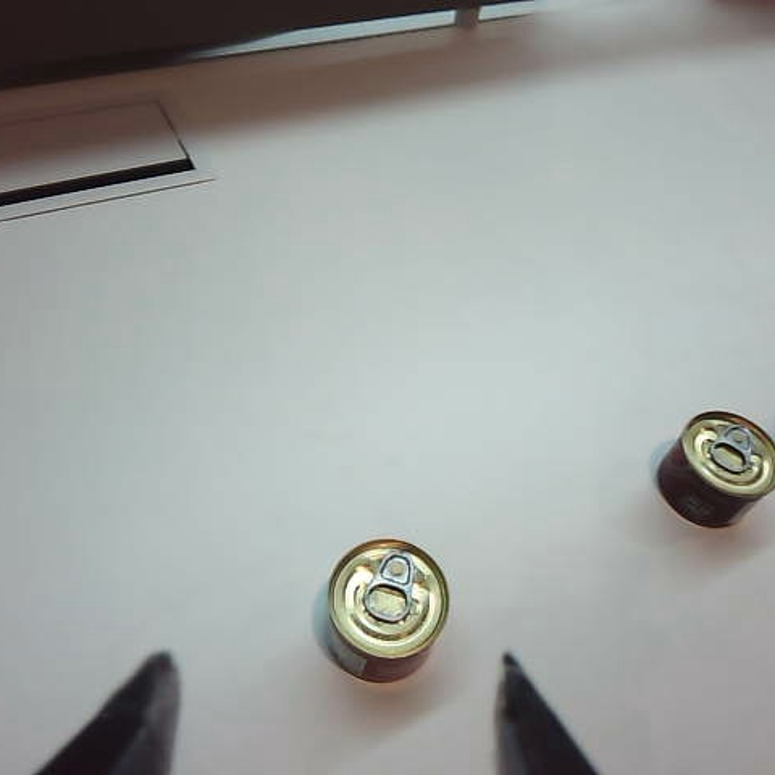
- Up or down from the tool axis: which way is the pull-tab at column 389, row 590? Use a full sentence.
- In the gripper frame, pointing straight at the pull-tab at column 389, row 590 requires the gripper to move down.
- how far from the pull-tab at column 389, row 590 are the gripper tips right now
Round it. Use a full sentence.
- The straight-line distance between the gripper tips and the pull-tab at column 389, row 590 is 9 inches.
